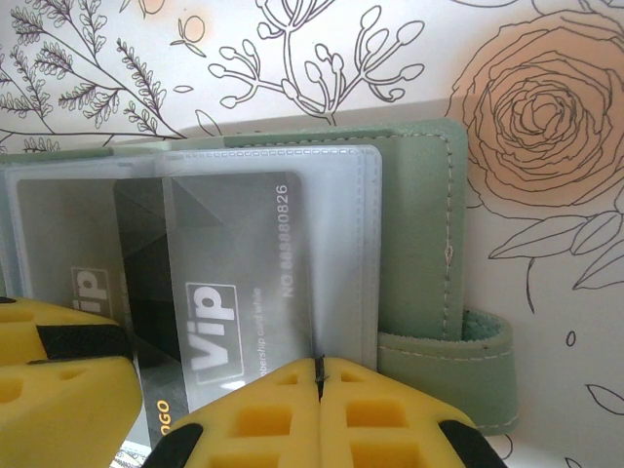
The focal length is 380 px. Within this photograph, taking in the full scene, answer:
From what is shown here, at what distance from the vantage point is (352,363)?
0.281 feet

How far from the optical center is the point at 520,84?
7.7 cm

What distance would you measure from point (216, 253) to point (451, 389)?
2.48 inches

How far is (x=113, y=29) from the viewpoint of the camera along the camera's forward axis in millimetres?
112

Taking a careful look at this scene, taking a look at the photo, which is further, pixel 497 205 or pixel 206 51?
pixel 206 51

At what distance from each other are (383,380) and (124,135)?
102mm

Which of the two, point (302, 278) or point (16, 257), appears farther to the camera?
point (16, 257)

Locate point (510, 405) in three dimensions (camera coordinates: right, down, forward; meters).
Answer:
(0.041, 0.036, 0.080)

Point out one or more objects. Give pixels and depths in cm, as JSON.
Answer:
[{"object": "card holder", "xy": [419, 234], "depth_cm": 8.2}, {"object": "floral table", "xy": [546, 58], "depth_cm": 7.5}]

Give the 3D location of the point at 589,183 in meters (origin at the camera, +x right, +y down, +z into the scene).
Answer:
(0.055, -0.010, 0.075)

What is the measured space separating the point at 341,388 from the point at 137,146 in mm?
88

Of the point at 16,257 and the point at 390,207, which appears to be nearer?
the point at 390,207

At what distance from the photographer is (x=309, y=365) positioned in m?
0.09

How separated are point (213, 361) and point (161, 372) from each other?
0.064ft

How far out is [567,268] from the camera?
0.258 ft

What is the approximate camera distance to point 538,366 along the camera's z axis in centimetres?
8.3

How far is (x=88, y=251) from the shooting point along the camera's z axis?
0.12m

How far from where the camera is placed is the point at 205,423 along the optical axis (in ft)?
0.20
